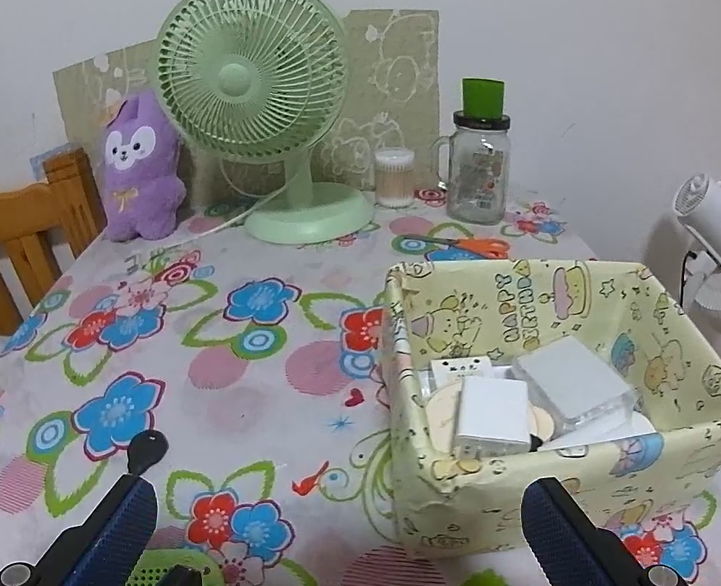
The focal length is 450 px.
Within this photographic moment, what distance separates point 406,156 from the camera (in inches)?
23.20

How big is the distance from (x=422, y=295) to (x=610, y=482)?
0.163 meters

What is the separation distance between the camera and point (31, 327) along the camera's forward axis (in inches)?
16.76

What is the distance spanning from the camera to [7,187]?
61.7cm

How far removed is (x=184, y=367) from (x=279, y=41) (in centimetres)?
31.2

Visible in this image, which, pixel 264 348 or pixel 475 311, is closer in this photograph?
pixel 475 311

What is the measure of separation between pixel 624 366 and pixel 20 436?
19.66 inches

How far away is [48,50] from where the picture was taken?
0.507 m

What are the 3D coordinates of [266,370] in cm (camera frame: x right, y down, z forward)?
(-7.6, 6.2, 35.0)

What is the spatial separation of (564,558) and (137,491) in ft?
0.331

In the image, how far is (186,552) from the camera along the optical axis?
21.0 centimetres

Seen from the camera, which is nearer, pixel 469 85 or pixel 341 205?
pixel 469 85

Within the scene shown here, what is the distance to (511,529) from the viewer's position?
0.182m

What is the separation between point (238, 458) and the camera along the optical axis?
0.907ft

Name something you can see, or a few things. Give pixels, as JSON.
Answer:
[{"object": "yellow paper-wrapped box", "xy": [559, 438]}]

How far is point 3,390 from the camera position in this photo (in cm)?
33.4

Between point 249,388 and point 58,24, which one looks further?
point 58,24

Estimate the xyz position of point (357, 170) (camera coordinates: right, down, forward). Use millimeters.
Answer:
(-3, -190, 675)
